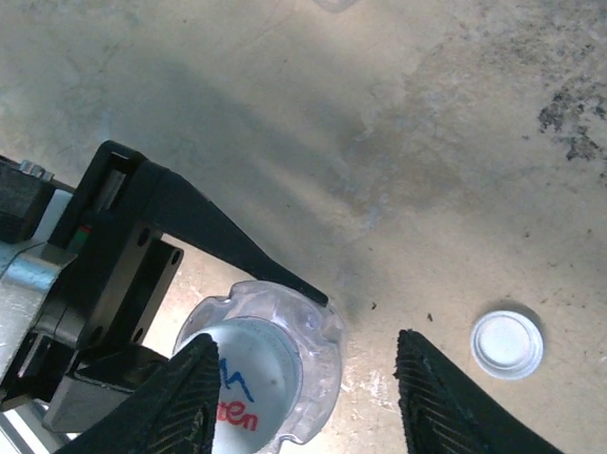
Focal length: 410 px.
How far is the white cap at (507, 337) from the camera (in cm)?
25.3
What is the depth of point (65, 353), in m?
0.15
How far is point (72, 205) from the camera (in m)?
0.15
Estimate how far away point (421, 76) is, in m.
0.29
